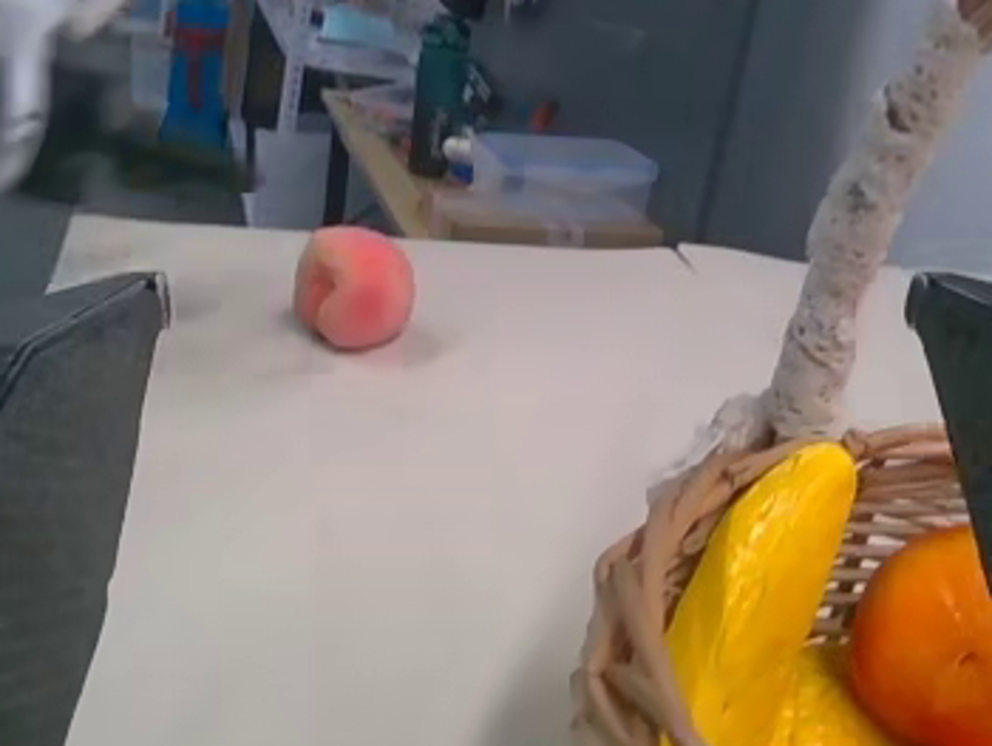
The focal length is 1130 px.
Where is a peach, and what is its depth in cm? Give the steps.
Position in the image: (355, 287)
Edge pixels: (347, 349), (362, 228)
Size in pixels = √((362 - 347)² + (349 - 228)²) = 122 px
Actual size ≈ 6.0 cm
Distance from the camera = focal length · actual size / size in pixels = 1130 · 6.0 / 122 = 55.6 cm
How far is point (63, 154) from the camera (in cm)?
44.8
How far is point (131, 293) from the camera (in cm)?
9.4
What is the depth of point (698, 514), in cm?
24.0
